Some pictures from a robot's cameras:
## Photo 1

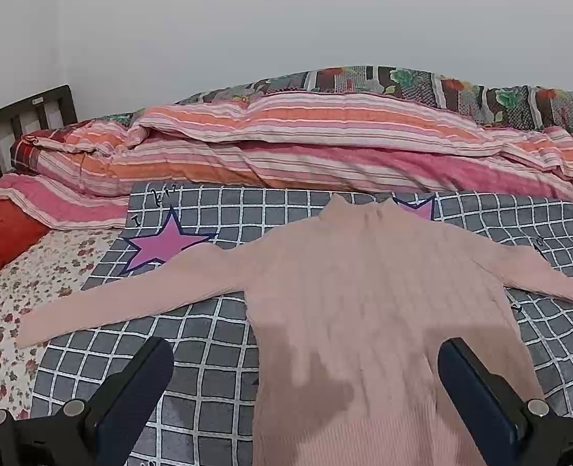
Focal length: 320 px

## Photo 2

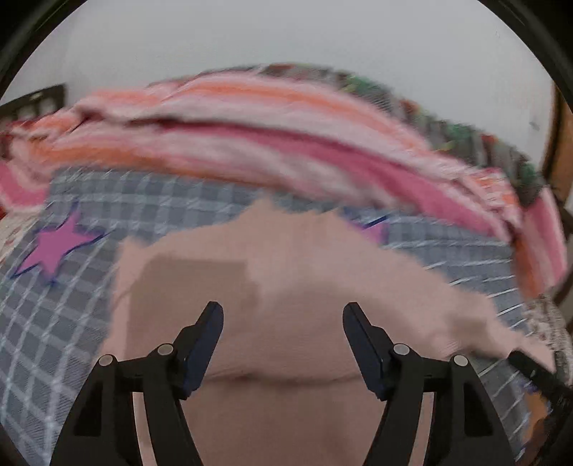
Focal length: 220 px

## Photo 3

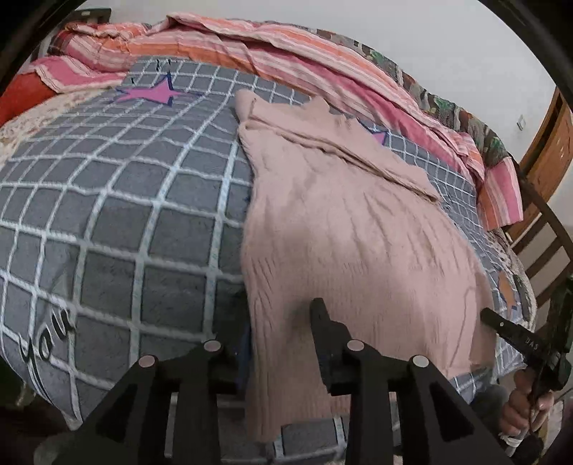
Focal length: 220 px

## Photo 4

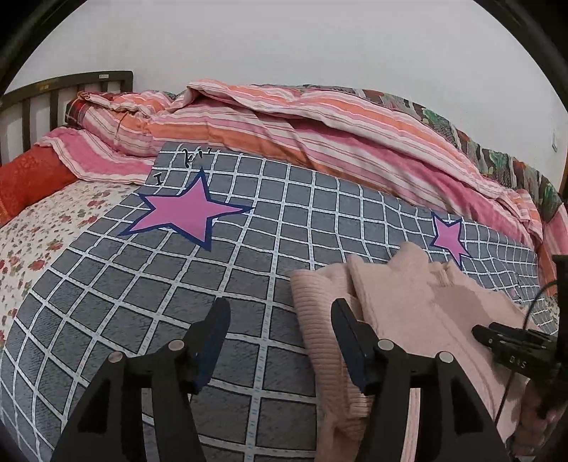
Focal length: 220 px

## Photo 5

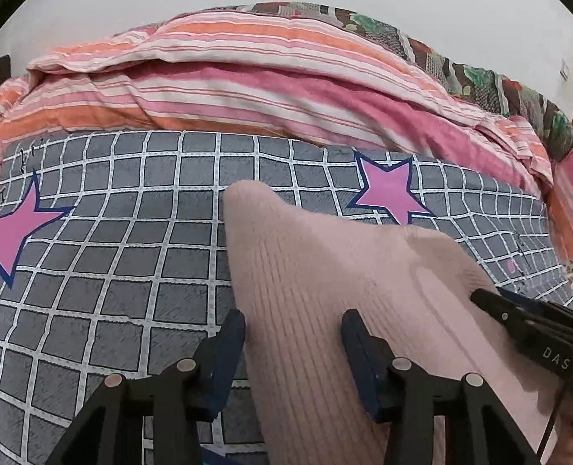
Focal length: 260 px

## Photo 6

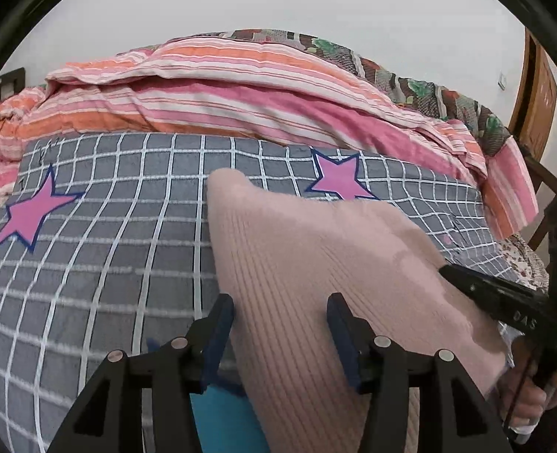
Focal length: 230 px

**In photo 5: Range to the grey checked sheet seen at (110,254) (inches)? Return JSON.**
{"value_in": 7.1}

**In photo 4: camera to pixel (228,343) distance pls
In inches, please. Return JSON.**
{"value_in": 5.5}

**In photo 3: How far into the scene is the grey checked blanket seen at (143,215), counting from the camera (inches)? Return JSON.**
{"value_in": 4.6}

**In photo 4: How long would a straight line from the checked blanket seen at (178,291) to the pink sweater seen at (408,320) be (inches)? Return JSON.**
{"value_in": 8.1}

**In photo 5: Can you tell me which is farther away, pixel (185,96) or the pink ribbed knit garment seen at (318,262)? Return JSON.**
{"value": "pixel (185,96)"}

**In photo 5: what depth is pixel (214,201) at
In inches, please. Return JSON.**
{"value_in": 9.8}

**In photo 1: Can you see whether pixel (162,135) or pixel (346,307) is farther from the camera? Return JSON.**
{"value": "pixel (162,135)"}

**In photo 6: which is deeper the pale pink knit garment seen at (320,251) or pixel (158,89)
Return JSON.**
{"value": "pixel (158,89)"}

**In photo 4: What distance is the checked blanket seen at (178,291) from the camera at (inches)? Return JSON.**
{"value_in": 6.7}

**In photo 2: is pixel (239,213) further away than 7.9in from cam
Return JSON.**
{"value": true}

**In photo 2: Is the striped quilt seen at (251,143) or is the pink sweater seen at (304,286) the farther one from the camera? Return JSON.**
{"value": "striped quilt"}

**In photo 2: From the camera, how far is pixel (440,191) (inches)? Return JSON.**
{"value_in": 12.2}

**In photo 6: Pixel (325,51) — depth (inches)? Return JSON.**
{"value_in": 15.2}

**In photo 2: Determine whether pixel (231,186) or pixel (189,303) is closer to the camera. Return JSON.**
{"value": "pixel (189,303)"}

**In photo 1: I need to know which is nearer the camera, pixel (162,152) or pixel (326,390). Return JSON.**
{"value": "pixel (326,390)"}

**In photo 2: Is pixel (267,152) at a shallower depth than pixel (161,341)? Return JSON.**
{"value": false}

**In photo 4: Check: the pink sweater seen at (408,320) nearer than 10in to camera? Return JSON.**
{"value": true}

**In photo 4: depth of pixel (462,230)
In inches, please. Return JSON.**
{"value_in": 13.2}

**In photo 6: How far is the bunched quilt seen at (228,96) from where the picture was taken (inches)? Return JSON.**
{"value_in": 11.7}

